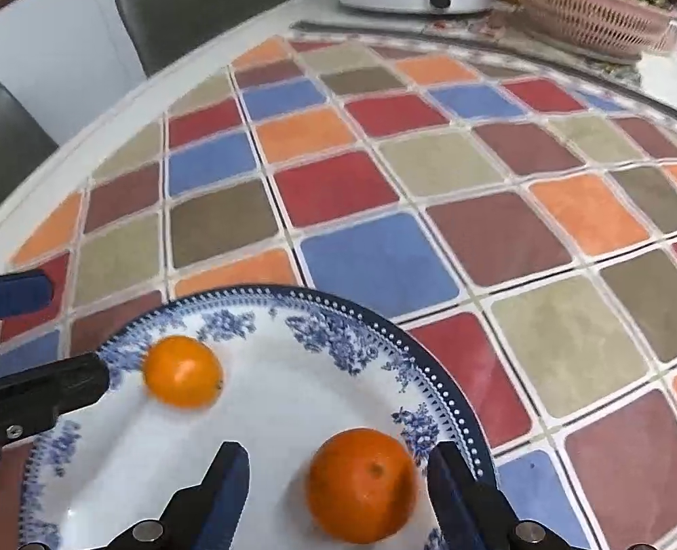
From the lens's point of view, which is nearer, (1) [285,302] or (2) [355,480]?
(2) [355,480]

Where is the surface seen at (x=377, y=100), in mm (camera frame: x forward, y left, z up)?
(341, -33, 153)

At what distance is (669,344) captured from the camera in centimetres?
17.4

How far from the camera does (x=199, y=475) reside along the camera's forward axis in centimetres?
15.7

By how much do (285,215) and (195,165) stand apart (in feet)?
0.353

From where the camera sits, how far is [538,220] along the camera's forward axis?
0.235 m

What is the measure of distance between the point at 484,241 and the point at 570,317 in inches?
2.55

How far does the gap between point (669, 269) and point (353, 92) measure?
0.955 feet

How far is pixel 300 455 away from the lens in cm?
15.9

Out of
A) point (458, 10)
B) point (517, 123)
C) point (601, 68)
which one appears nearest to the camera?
point (517, 123)

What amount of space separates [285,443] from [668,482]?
18.0 centimetres

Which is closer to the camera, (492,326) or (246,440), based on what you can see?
(246,440)

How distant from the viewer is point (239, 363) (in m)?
0.187

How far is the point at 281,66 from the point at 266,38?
12.2 cm

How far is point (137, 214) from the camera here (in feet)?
0.921

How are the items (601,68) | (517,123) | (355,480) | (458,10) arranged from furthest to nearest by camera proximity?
(458,10)
(601,68)
(517,123)
(355,480)

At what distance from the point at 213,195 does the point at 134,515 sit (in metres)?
0.208

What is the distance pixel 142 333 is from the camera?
0.196 metres

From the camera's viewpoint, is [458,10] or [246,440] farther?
[458,10]

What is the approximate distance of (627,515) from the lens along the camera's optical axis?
126 millimetres

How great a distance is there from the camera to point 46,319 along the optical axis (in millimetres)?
230

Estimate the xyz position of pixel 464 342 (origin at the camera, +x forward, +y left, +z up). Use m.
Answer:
(0.189, -0.059, -0.031)

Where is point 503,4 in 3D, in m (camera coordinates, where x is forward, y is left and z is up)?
(0.575, -0.277, 0.482)
